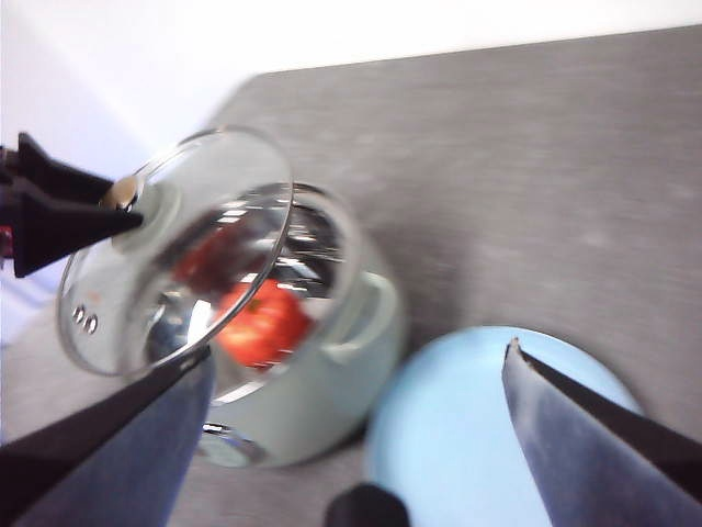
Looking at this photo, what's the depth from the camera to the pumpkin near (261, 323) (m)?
0.429
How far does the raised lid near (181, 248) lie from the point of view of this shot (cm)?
46.1
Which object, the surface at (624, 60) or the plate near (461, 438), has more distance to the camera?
surface at (624, 60)
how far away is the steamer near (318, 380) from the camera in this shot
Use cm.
37.0
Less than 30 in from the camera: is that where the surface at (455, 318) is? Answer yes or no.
Yes.
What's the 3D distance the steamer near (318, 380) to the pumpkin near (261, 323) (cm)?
8.8
